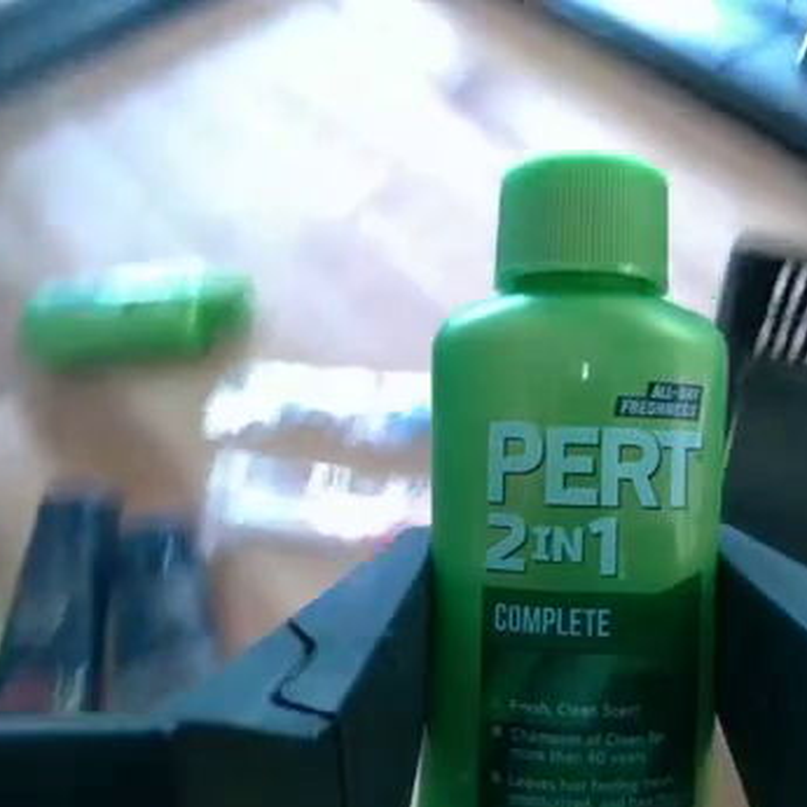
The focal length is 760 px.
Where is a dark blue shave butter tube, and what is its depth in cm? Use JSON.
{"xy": [162, 616], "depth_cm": 26.0}
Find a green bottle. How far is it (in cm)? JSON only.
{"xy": [576, 361], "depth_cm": 8.5}
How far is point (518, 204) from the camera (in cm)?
9.4
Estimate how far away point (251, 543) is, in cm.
29.6
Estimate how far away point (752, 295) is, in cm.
29.5
